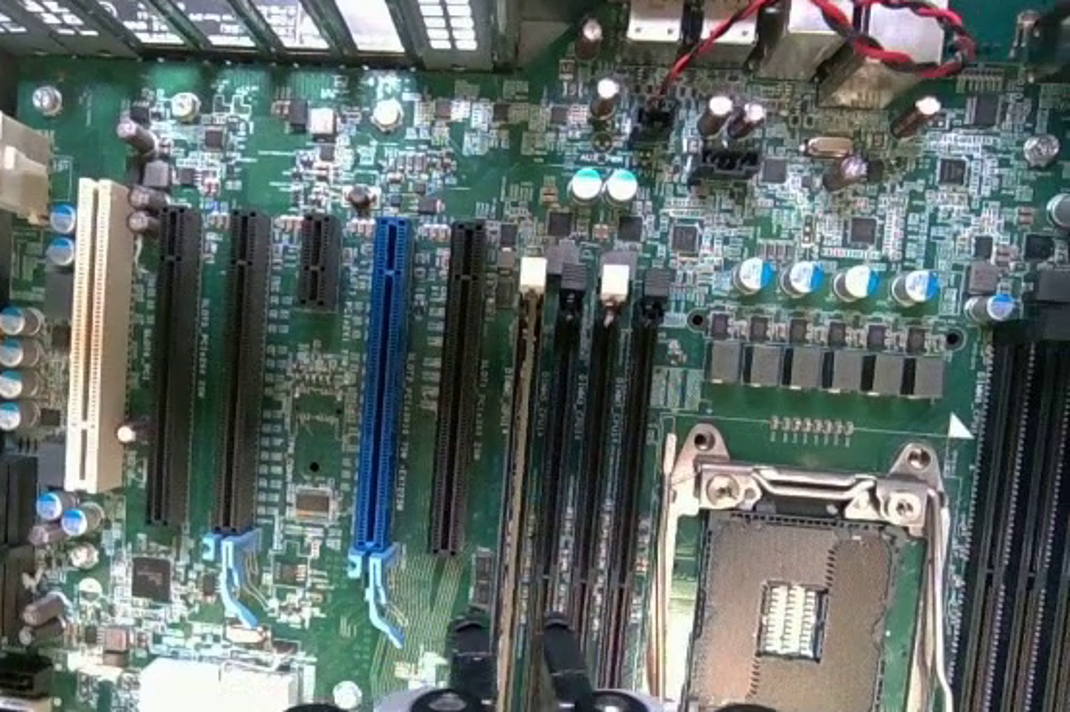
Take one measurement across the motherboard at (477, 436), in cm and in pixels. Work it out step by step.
Actual span ≈ 26.4 cm
Edge pixels: (40, 463), (988, 406)
Apparent span = √((988 − 40)² + (463 − 406)²) = 950 px
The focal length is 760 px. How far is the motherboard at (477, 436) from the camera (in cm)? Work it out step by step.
Distance from the camera = focal length × actual span / apparent span = 760 × 26.4 / 950 = 21.1 cm
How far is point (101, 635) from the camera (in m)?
0.227
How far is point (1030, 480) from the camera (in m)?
0.197
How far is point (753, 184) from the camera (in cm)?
20.1
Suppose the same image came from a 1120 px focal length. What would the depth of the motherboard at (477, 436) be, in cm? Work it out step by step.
Distance from the camera = focal length × actual span / apparent span = 1120 × 26.4 / 950 = 31.1 cm
